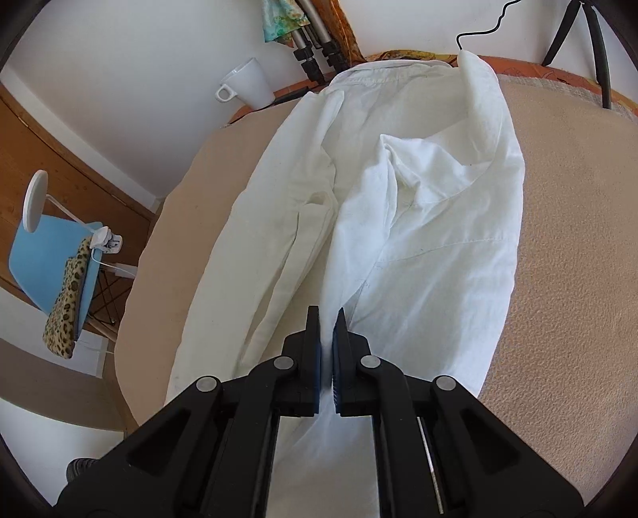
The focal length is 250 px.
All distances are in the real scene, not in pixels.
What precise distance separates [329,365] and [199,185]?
35.9 cm

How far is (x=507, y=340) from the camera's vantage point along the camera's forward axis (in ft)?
0.324

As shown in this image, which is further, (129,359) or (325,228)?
(129,359)

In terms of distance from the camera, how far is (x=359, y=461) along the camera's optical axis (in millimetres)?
87

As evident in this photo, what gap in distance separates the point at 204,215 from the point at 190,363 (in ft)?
0.633

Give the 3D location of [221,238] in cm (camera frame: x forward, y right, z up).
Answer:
(23.0, -9.9, 1.4)

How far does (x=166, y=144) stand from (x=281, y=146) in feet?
2.544

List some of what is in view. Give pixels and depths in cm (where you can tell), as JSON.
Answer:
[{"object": "garment", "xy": [419, 239], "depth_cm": 12.7}, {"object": "blue chair", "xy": [52, 255]}, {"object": "table", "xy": [578, 239]}]

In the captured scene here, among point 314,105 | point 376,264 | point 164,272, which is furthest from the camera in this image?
point 164,272

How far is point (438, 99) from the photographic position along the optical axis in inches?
7.08

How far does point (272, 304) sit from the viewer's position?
6.35 inches

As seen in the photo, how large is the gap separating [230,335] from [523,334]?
0.200 meters

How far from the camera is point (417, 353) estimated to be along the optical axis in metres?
0.101

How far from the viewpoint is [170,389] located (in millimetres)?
181

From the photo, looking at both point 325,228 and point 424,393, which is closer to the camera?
point 424,393

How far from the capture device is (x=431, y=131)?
172mm

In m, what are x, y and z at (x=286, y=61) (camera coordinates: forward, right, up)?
(0.349, -0.063, 0.350)

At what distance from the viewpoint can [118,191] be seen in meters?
1.056
